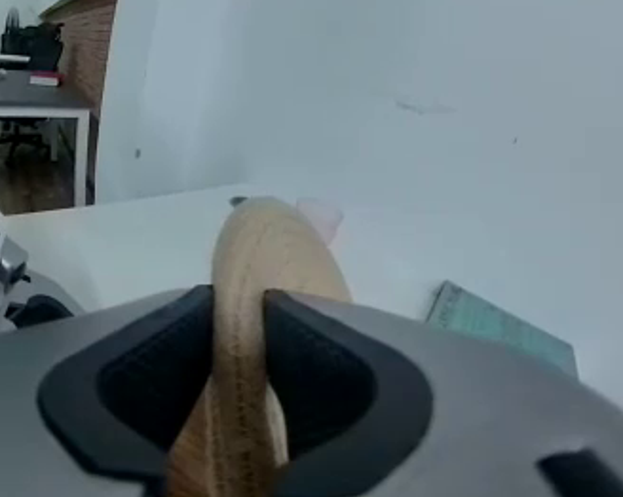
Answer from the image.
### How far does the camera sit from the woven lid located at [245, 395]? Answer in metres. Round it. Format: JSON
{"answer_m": 0.11}

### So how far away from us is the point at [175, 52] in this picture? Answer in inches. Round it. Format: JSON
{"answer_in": 22}

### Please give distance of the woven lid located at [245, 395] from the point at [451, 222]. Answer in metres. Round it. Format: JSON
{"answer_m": 0.46}

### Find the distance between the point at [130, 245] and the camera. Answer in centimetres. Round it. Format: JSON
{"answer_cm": 37}

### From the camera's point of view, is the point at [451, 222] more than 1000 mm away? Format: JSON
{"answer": false}

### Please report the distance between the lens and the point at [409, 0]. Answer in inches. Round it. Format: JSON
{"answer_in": 15}

